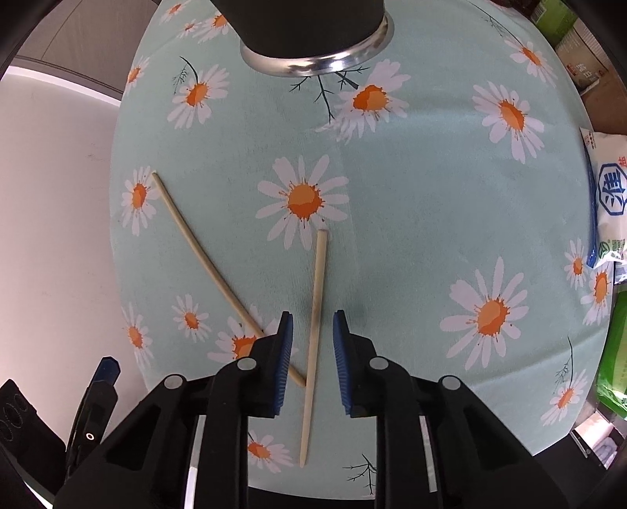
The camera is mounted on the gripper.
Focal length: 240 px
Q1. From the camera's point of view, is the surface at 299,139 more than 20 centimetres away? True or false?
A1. False.

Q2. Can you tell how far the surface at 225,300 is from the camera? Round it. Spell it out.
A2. Fifteen centimetres.

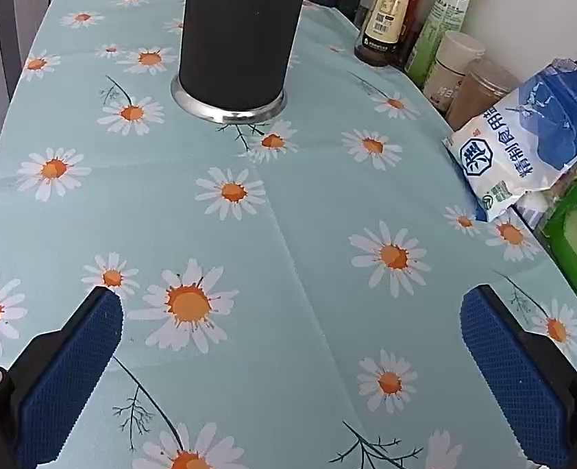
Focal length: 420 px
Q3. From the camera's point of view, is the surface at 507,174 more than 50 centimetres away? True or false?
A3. False.

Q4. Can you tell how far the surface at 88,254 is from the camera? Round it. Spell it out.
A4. Twenty-six centimetres.

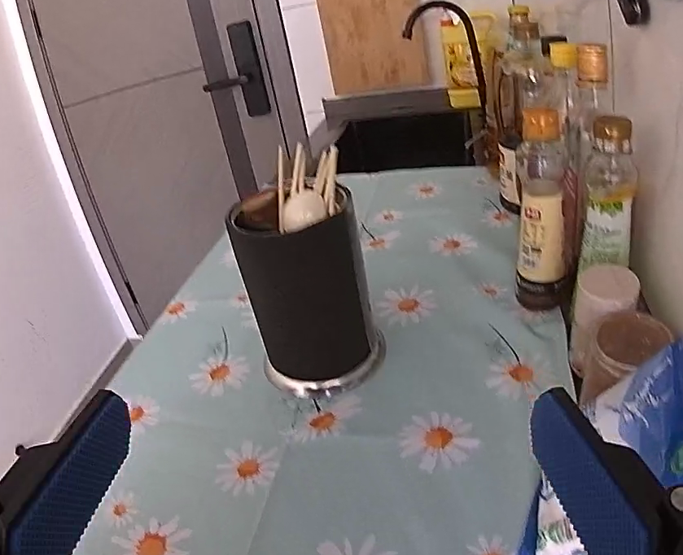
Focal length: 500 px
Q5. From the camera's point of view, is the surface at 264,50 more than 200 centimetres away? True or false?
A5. False.

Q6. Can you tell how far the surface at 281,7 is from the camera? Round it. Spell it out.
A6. One hundred seventeen centimetres.

